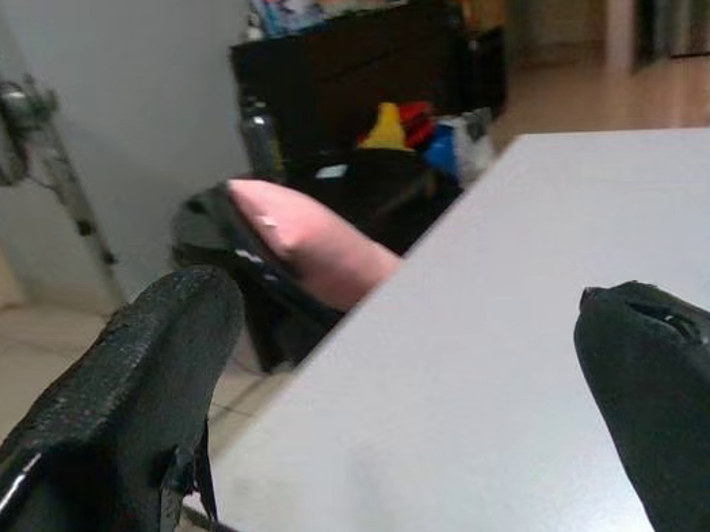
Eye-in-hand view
[INFO] deeper object, the spot at pixel (x=610, y=318) vs the spot at pixel (x=367, y=469): The spot at pixel (x=367, y=469).
[INFO] straight-line distance the spot at pixel (x=610, y=318) to the spot at pixel (x=317, y=511): 27.1 centimeters.
[INFO] the spot at pixel (x=534, y=498) depth beyond the spot at pixel (x=607, y=353): 19.9 centimeters.
[INFO] straight-line distance the spot at pixel (x=534, y=498) to the spot at pixel (x=367, y=469): 9.8 centimeters.
[INFO] the spot at pixel (x=317, y=511) z distance from camera: 31.8 centimeters.
[INFO] the spot at pixel (x=495, y=528) depth estimate: 28.1 centimeters.
